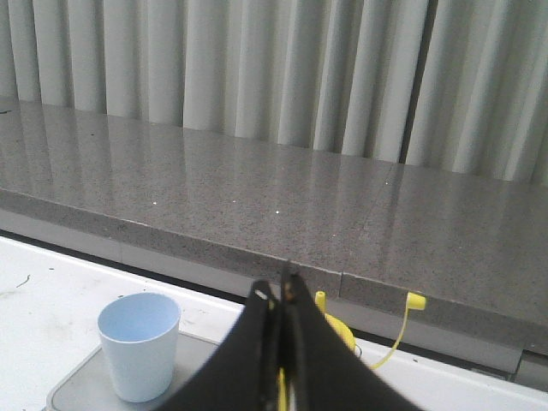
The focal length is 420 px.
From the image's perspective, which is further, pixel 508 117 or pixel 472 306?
pixel 508 117

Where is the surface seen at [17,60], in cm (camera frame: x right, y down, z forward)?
(-86.7, -46.2, 145.2)

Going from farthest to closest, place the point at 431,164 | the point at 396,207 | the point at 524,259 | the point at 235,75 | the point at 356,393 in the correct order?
1. the point at 235,75
2. the point at 431,164
3. the point at 396,207
4. the point at 524,259
5. the point at 356,393

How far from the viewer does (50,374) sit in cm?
48.5

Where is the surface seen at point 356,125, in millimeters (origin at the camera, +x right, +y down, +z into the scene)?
(231, -190, 1144)

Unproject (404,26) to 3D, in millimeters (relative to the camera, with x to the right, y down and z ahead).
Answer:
(321, -406, 1024)

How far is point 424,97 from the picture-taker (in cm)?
106.0

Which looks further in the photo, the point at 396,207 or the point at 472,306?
the point at 396,207

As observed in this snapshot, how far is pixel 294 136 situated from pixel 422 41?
411 mm

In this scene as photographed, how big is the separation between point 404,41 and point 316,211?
1.793ft

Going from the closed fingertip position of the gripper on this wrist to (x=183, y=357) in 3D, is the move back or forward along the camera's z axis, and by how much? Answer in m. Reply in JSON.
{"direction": "forward", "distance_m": 0.352}

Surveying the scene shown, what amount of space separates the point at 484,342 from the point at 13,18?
1.610m

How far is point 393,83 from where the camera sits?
1.074 meters

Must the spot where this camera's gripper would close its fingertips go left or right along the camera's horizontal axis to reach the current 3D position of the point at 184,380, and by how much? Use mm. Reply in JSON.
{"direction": "left", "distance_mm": 93}

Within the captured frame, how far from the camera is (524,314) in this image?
1.652ft

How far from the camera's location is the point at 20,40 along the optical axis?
1.434 metres

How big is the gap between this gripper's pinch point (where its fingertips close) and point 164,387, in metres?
0.356

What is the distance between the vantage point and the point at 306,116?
47.87 inches

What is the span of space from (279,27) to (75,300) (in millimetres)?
866

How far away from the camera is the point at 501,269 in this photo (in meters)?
0.607

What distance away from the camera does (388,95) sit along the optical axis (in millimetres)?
1095

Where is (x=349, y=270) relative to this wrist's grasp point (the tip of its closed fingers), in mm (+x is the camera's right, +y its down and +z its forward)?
(102, 68, 451)

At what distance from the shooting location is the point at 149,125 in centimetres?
130.5

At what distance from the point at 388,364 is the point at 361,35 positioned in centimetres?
81.3

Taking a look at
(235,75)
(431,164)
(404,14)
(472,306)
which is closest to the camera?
(472,306)

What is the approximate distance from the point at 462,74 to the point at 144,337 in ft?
3.137

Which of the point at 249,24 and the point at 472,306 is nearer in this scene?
the point at 472,306
